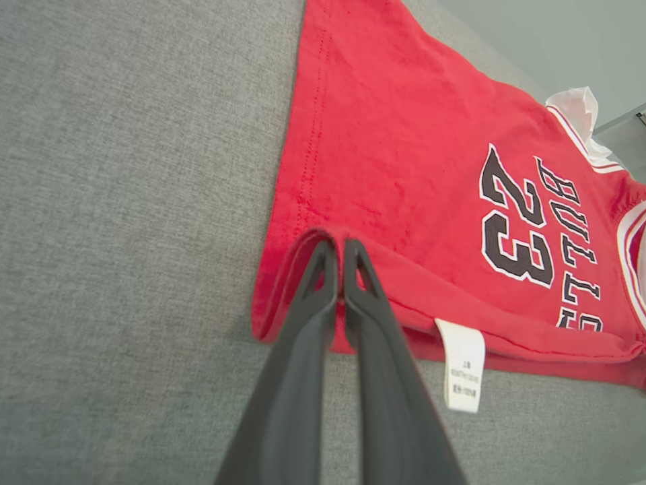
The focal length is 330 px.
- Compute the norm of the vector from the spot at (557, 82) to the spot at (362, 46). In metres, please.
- around 0.767 metres
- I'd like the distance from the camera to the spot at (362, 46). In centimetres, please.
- around 19.4 centimetres
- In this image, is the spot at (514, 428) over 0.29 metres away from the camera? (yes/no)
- no
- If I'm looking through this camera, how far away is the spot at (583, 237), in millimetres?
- around 274 millimetres
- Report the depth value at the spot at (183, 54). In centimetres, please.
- around 14.0 centimetres
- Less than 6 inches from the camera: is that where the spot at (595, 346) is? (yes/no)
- no
